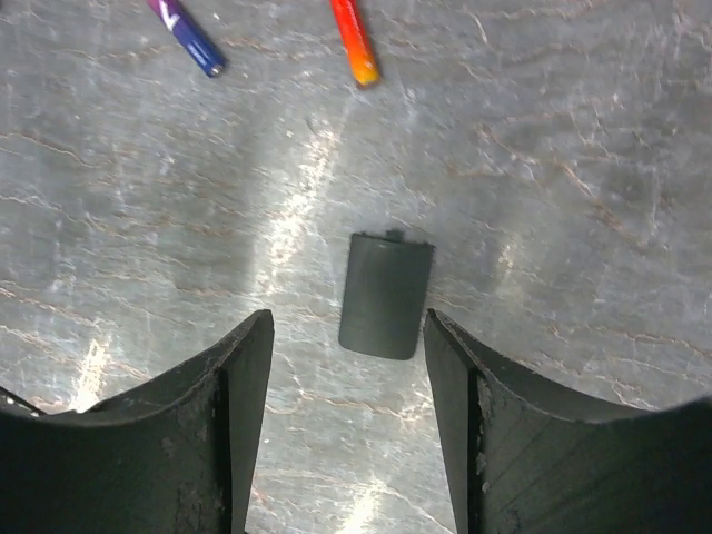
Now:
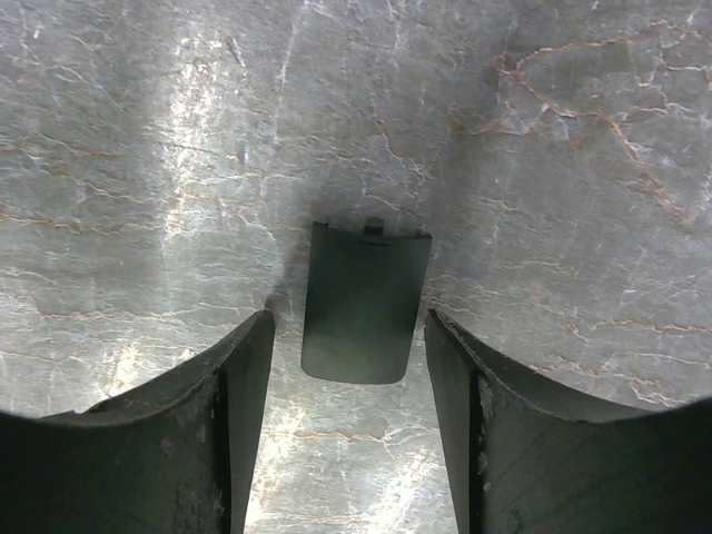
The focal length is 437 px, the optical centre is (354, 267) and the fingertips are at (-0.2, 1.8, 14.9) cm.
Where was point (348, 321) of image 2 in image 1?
[373, 306]
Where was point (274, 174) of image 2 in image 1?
[329, 200]
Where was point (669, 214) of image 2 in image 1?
[624, 237]
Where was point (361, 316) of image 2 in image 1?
[382, 303]
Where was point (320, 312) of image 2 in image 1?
[354, 299]
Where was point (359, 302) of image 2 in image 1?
[381, 292]
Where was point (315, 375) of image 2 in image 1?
[349, 350]
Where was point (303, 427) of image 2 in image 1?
[338, 395]
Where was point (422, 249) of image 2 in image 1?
[425, 253]
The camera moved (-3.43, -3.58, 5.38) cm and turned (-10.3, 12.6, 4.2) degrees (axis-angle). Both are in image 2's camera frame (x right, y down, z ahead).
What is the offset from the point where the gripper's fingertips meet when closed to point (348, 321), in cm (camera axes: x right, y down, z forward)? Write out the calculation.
Same point in image 1: (373, 306)
Lens distortion: small
Without the rotation = (373, 306) rotated by (10.3, -12.6, -4.2) degrees = (276, 229)
Parallax in y = 229 - 321 = -92 px
Pixels from centre = 229 - 267 = -38 px
Depth = (focal length * move down - pixels from centre * move ahead) / parallax = (437 * (-3.58) - (-38) * 5.38) / (-92) = (-1564.46 - (-204.44)) / (-92) = -1360.02 / (-92) = 14.8 cm
Right of the camera = (x - centre x) * depth / focal length = (348 - 354) * 14.8 / 437 = -0.2 cm
Down from the camera = (y - centre y) * depth / focal length = (321 - 267) * 14.8 / 437 = 1.8 cm
From the fingertips = (right, down, depth) - fingertips = (-0.2, 1.8, 14.8) - (-0.2, 1.8, 14.9) = (0.0, 0.0, -0.1) cm
Would the fingertips close on that exact spot? yes
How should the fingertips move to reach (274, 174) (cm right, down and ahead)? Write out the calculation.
Same point in image 1: (329, 200)
Lens distortion: small
Without the rotation = (329, 200) rotated by (10.3, -12.6, -4.2) degrees = (218, 118)
Parallax in x = 218 - 274 = -56 px
Pixels from centre = 218 - 354 = -136 px
Depth = (focal length * move right - pixels from centre * move ahead) / parallax = (437 * (-3.43) - (-136) * 5.38) / (-56) = (-1498.91 - (-731.68)) / (-56) = -767.23 / (-56) = 13.7 cm
Right of the camera = (x - centre x) * depth / focal length = (274 - 354) * 13.7 / 437 = -2.5 cm
Down from the camera = (y - centre y) * depth / focal length = (174 - 267) * 13.7 / 437 = -2.9 cm
From the fingertips = (right, down, depth) - fingertips = (-2.5, -2.9, 13.7) - (-0.2, 1.8, 14.9) = (-2.3, -4.7, -1.2) cm
Would the fingertips close on that exact spot? no
